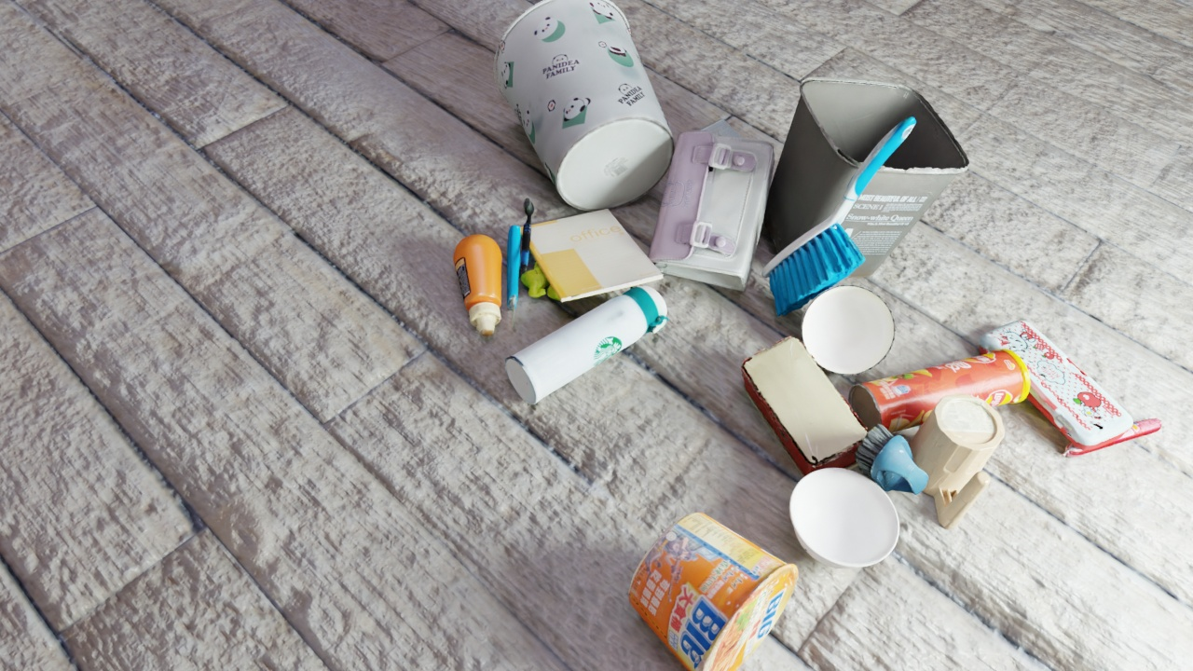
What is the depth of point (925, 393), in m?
1.034
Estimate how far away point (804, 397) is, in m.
0.992
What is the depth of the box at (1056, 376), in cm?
109.4
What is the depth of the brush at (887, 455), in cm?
96.2
